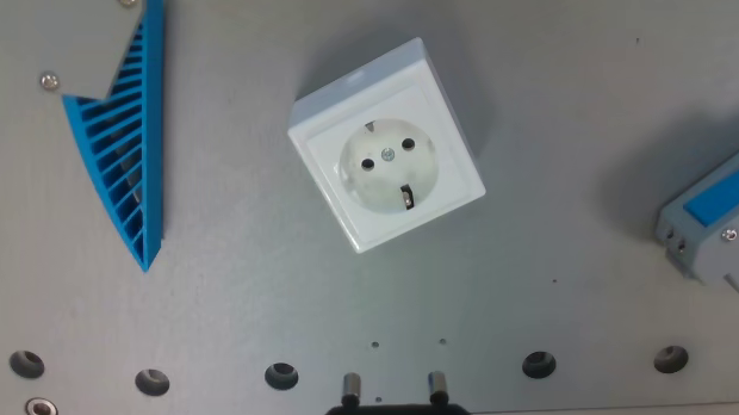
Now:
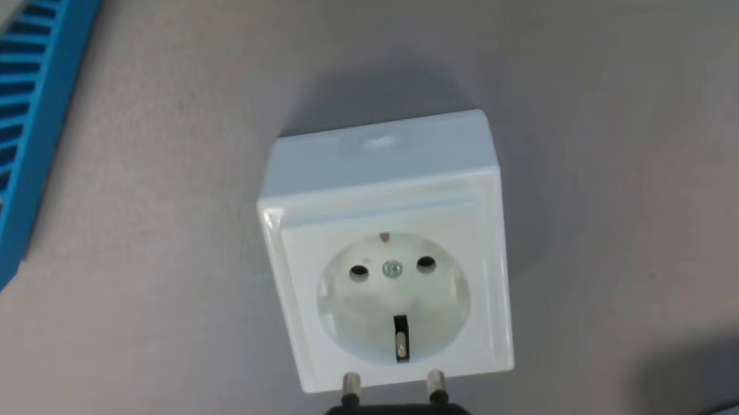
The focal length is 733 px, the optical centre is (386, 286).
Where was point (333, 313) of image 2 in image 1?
[356, 190]
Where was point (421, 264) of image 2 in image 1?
[405, 145]
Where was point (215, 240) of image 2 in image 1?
[277, 185]
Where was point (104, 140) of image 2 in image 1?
[190, 139]
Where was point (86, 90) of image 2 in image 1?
[170, 110]
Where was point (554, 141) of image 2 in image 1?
[474, 40]
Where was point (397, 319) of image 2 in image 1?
[402, 187]
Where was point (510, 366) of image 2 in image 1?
[483, 193]
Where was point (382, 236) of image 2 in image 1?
[367, 126]
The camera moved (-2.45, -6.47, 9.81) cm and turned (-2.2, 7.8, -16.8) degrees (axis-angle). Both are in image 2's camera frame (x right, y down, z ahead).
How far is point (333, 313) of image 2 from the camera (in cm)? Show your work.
Same point in image 1: (356, 190)
Lens distortion: small
With the camera's turn undone = (356, 190) rotated by (2.2, -7.8, 16.8) degrees = (290, 141)
Disparity in y = 141 - 313 = -172 px
Pixels from centre = 141 - 286 = -145 px
Depth = (focal length · move down - pixels from centre · move ahead) / disparity = (733 · (-6.47) - (-145) · 9.81) / (-172) = (-4742.51 - (-1422.45)) / (-172) = -3320.06 / (-172) = 19.3 cm
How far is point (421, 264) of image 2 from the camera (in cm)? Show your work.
Same point in image 1: (405, 145)
Lens distortion: small
With the camera's turn undone = (405, 145) rotated by (2.2, -7.8, 16.8) degrees = (351, 113)
Disparity in y = 113 - 264 = -151 px
Pixels from centre = 113 - 286 = -173 px
Depth = (focal length · move down - pixels from centre · move ahead) / disparity = (733 · (-6.47) - (-173) · 9.81) / (-151) = (-4742.51 - (-1697.13)) / (-151) = -3045.38 / (-151) = 20.2 cm
